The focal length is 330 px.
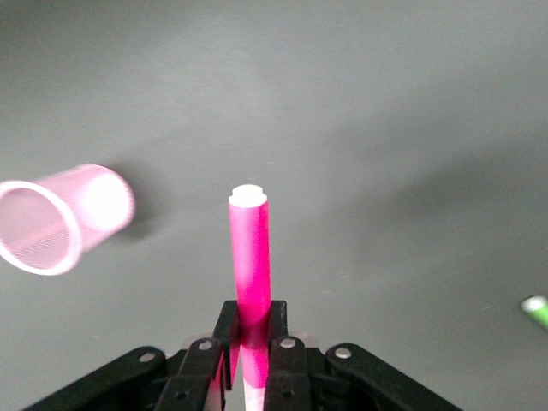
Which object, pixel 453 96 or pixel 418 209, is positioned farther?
pixel 418 209

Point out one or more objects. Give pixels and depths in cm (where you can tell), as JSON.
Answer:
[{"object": "pink marker", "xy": [249, 257], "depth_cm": 13.4}, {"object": "green pen", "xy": [537, 309]}]

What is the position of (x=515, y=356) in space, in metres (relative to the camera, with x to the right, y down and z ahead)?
(0.274, 0.169, 0.377)

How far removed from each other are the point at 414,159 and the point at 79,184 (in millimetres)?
330

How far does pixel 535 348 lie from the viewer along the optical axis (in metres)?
0.37

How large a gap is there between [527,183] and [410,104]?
13.8 centimetres

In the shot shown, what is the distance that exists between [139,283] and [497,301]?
1.380 feet

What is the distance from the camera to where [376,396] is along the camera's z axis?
3.67 inches

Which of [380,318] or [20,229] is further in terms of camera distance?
[380,318]

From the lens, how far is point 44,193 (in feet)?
0.93

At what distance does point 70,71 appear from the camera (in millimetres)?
343

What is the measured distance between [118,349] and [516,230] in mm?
512

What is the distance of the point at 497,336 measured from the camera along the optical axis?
14.66 inches

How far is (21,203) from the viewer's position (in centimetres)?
32.5

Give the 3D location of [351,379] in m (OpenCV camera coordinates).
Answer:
(0.023, 0.053, 0.102)

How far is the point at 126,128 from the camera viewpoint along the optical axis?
35.5 cm

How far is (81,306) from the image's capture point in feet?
1.46

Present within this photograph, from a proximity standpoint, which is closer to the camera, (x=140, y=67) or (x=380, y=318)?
(x=140, y=67)
